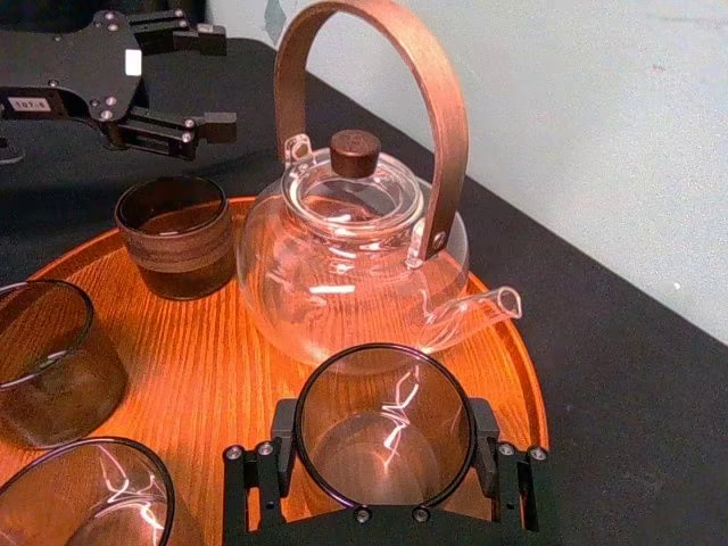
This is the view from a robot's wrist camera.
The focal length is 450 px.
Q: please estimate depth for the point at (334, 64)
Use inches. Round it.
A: About 23 inches.
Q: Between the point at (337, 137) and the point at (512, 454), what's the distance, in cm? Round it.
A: 17 centimeters or so.
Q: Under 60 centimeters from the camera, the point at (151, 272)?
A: yes
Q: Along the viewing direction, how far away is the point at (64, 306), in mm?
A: It's about 242 millimeters away.
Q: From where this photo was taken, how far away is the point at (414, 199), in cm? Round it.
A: The point at (414, 199) sits about 24 centimeters away.
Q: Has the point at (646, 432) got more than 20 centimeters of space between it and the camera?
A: yes
